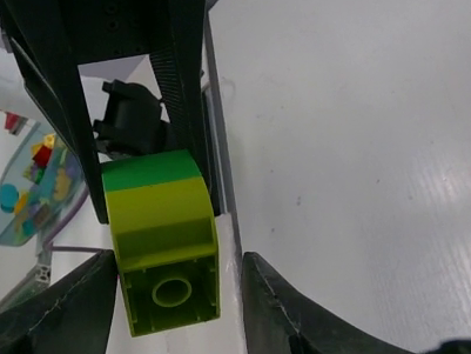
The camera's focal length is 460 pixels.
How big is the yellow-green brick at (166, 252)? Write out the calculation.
True span ≈ 5.9 cm
Opposite edges: (149, 156), (180, 326)
Span in the image = √((180 − 149)² + (326 − 156)²) = 173 px
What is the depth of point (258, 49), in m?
0.572
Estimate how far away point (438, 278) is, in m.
0.319
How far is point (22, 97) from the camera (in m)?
0.467
